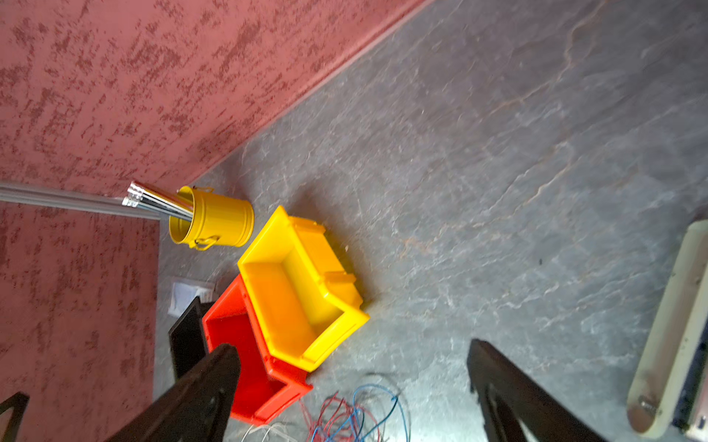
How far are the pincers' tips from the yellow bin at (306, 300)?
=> My estimate: 12.5 in.
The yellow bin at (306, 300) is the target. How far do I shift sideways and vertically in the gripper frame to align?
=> Move 2.8 in left and 7.9 in down.
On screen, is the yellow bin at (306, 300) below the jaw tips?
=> No.
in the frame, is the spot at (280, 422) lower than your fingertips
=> Yes.
